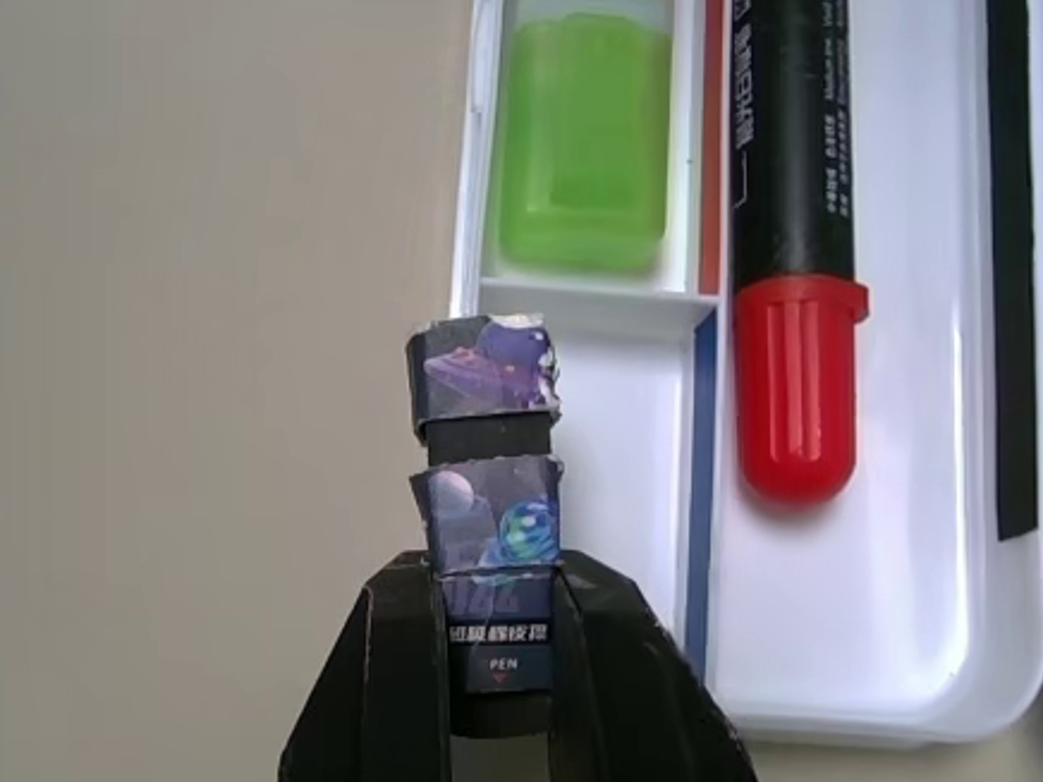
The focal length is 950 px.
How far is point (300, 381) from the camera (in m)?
0.15
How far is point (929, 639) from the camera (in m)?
0.14
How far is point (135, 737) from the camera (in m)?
0.14
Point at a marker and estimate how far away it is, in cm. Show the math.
Location: (800, 302)
Edges: (732, 231), (851, 229)
Apparent size = sqrt((851 - 732)**2 + (231 - 229)**2) = 119 px
Real size ~ 1.7 cm
Distance = focal length * real size / apparent size = 950 * 1.7 / 119 = 13.6 cm
